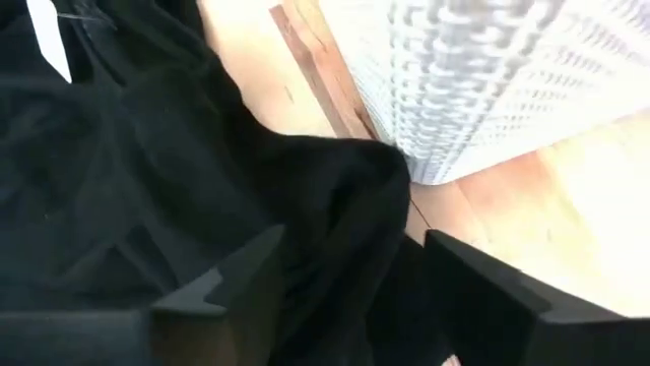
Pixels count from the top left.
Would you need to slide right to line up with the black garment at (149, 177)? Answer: no
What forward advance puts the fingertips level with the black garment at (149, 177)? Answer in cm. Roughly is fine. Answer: roughly 8 cm
